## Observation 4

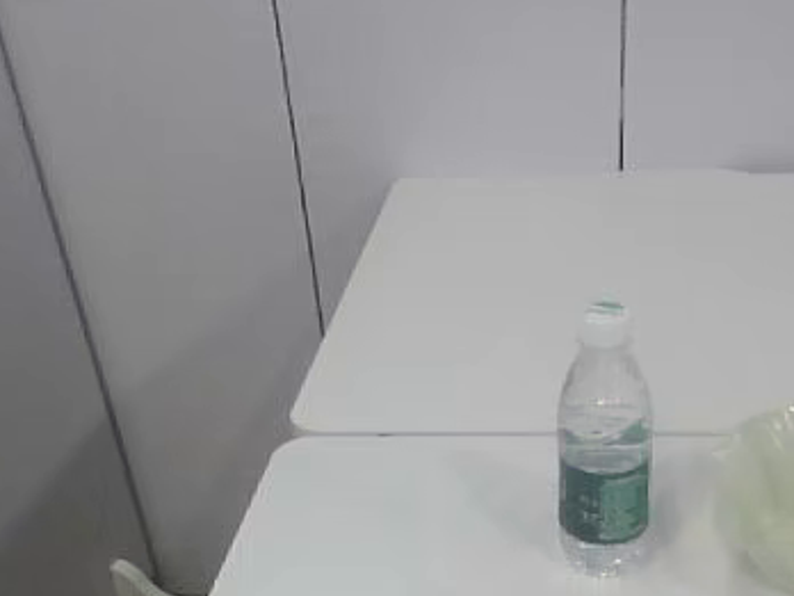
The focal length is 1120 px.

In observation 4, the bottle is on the right.
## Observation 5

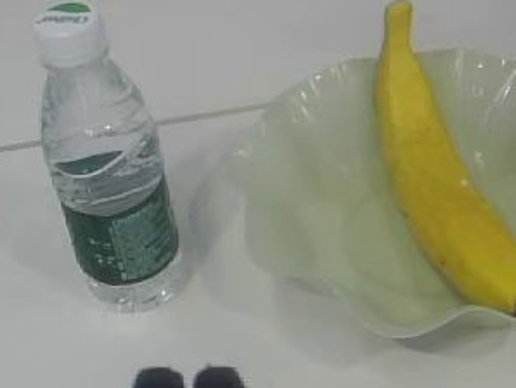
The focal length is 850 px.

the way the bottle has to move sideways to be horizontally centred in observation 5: right.
